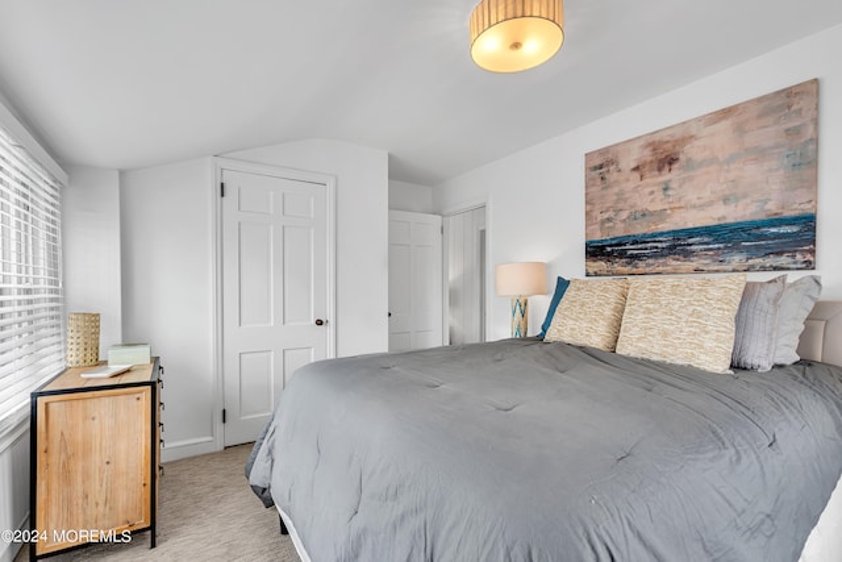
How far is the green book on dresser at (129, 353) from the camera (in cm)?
213.5
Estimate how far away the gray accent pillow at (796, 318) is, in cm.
169.3
